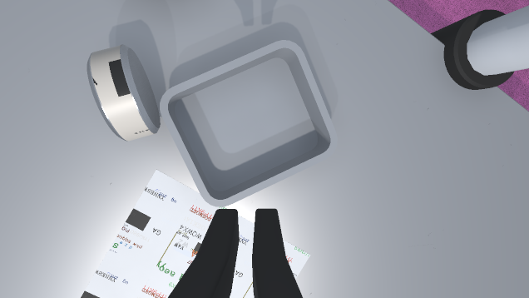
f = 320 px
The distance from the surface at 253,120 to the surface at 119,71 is 0.148 m.
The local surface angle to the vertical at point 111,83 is 84 deg.
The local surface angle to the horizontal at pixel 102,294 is 0 deg.
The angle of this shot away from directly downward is 8 deg.
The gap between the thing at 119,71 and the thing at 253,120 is 0.007 m.
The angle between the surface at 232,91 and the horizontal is 0 deg.
